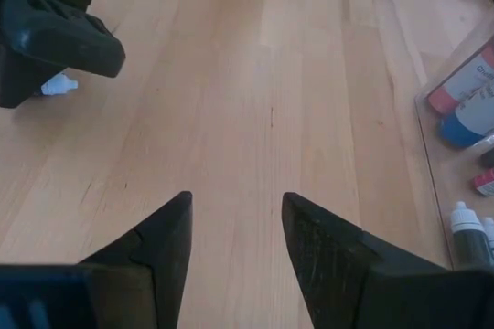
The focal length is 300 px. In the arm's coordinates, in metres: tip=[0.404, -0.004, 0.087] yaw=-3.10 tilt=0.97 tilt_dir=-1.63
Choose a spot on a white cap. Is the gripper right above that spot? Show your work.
White cap: pixel (464, 219)
Where the gripper would land: (203, 276)
Error right in the image ~ 0.183 m
Error up in the image ~ 0.039 m
Image right, in the arm's axes = (cos(yaw), sin(yaw)) = (cos(-3.10), sin(-3.10)) = (-0.999, -0.042)
Image up, in the arm's axes = (-sin(yaw), cos(yaw)) = (0.042, -0.999)
Move = error right * image right + error up * image up = 0.183 * (-0.999, -0.042) + 0.039 * (0.042, -0.999) = (-0.181, -0.047) m
Target = tip + move = (0.404, -0.004) + (-0.181, -0.047) = (0.223, -0.051) m
Distance to move = sqrt((-0.181)**2 + (-0.047)**2) = 0.187 m
Lined up (within 0.02 m)? 0.187 >= 0.02, so no
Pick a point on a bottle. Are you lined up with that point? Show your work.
Bottle: pixel (470, 238)
Where the gripper would land: (203, 276)
Error right in the image ~ 0.183 m
Error up in the image ~ 0.026 m
Image right, in the arm's axes = (cos(yaw), sin(yaw)) = (cos(-3.10), sin(-3.10)) = (-0.999, -0.042)
Image up, in the arm's axes = (-sin(yaw), cos(yaw)) = (0.042, -0.999)
Move = error right * image right + error up * image up = 0.183 * (-0.999, -0.042) + 0.026 * (0.042, -0.999) = (-0.182, -0.034) m
Target = tip + move = (0.404, -0.004) + (-0.182, -0.034) = (0.222, -0.038) m
Distance to move = sqrt((-0.182)**2 + (-0.034)**2) = 0.185 m
Lined up (within 0.02 m)? 0.185 >= 0.02, so no
